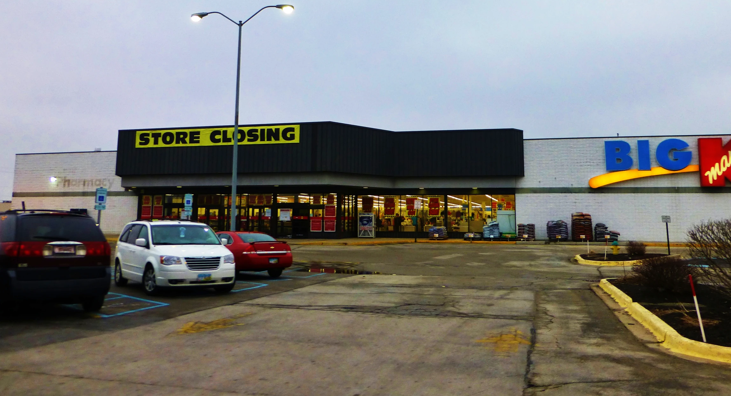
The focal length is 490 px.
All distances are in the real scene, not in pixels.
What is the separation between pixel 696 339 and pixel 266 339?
239 inches

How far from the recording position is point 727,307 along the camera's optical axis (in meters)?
8.50

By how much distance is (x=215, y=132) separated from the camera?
1400 inches

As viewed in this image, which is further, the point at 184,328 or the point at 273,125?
the point at 273,125

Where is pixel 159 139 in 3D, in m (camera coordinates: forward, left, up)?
(36.77, 15.38, 4.40)

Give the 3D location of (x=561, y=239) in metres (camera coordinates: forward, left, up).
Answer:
(32.73, -13.41, -2.83)

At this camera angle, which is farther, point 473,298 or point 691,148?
point 691,148

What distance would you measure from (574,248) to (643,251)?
26.3ft

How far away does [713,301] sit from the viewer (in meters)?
9.18

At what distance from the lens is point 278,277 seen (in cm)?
1538

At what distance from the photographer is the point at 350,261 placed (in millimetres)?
20827

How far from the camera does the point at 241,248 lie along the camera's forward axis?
14.7 meters

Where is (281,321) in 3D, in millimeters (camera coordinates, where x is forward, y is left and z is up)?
(8402, 1453, -2134)

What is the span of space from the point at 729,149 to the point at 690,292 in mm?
27512

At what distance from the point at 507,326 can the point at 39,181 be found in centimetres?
4442

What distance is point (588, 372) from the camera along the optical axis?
550cm

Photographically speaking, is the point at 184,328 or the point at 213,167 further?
the point at 213,167

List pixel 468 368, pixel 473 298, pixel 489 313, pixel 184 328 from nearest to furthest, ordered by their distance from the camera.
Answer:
pixel 468 368, pixel 184 328, pixel 489 313, pixel 473 298

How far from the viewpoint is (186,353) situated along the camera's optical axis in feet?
20.6

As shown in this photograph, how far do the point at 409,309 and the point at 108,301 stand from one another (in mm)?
6332

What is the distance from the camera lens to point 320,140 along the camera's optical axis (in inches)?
1318

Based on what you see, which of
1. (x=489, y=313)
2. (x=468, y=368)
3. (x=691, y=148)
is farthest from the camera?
(x=691, y=148)

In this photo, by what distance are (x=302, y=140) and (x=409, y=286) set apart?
2235 centimetres
